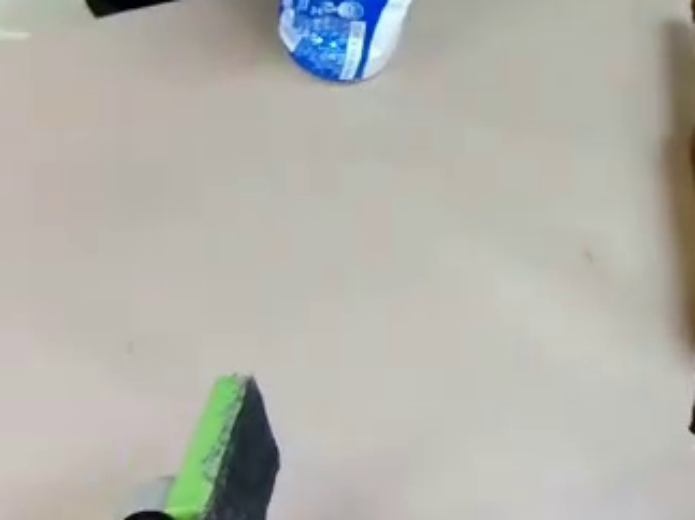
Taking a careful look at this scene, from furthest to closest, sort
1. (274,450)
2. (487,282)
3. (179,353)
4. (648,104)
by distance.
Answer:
(648,104) > (487,282) > (179,353) > (274,450)

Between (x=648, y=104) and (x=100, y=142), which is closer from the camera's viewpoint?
(x=100, y=142)

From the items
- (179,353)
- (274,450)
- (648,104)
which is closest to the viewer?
(274,450)

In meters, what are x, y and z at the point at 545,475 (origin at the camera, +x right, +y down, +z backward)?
(0.075, 0.086, -0.290)

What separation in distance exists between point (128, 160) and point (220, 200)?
0.041m

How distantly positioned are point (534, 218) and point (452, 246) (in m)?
0.041

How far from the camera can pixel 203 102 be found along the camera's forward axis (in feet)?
1.043

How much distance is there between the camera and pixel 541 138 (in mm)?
342

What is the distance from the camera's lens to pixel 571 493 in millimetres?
289

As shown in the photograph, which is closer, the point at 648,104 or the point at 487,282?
the point at 487,282

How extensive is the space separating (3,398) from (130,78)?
0.461 ft

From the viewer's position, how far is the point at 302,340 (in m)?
0.293

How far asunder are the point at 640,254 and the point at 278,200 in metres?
0.160

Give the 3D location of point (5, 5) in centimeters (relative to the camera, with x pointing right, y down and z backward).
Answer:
(-64.1, -44.6, -129.1)

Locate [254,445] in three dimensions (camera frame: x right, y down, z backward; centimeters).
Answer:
(-1.7, 3.3, -13.5)

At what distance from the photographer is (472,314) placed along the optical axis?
308 mm

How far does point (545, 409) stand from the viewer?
29.9cm

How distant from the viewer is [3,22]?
4.200 feet

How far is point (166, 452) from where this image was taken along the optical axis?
0.270m

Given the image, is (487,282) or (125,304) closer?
(125,304)

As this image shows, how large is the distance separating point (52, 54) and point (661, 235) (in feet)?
0.926

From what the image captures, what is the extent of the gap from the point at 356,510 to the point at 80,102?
0.194 m

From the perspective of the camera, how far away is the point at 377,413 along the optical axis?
0.288 metres
